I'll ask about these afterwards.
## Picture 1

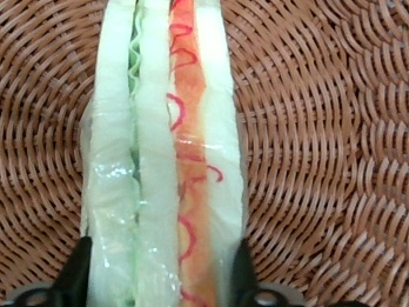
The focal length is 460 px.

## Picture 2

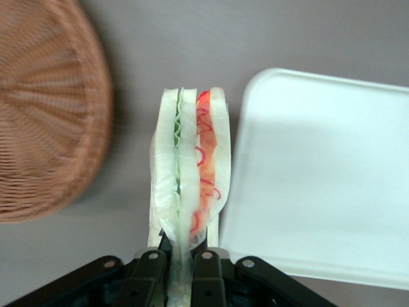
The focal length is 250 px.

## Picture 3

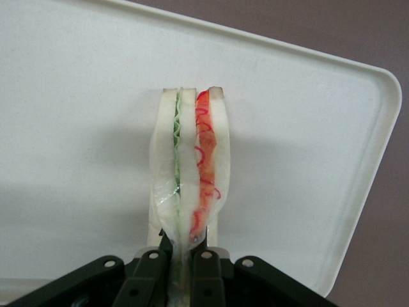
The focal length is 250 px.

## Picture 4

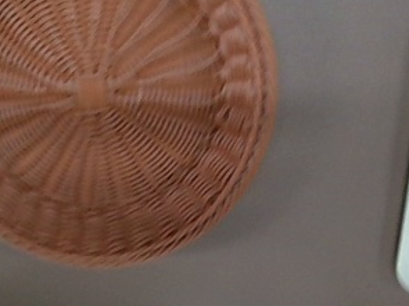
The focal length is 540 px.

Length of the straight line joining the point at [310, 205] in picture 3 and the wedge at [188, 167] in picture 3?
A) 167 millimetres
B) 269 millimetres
A) 167 millimetres
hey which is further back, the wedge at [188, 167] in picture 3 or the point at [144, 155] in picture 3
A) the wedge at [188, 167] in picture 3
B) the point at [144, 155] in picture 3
B) the point at [144, 155] in picture 3
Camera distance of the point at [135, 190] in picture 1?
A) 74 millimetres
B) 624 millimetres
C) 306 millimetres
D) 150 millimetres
D) 150 millimetres
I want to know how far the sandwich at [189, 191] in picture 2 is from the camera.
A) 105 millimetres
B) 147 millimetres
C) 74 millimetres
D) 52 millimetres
B) 147 millimetres
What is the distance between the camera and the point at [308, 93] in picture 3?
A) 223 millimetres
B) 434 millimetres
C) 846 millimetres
A) 223 millimetres
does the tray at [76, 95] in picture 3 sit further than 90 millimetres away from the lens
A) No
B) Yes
B) Yes
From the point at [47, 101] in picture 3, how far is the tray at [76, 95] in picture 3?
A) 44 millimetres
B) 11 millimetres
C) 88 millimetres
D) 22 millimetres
D) 22 millimetres
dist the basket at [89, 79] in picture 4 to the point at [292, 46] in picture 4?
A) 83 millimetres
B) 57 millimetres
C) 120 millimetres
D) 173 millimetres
D) 173 millimetres
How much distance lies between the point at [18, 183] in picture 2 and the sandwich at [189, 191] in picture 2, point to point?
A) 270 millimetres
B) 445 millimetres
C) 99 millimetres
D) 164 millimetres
A) 270 millimetres
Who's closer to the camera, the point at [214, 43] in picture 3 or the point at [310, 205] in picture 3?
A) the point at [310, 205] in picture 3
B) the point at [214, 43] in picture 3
B) the point at [214, 43] in picture 3
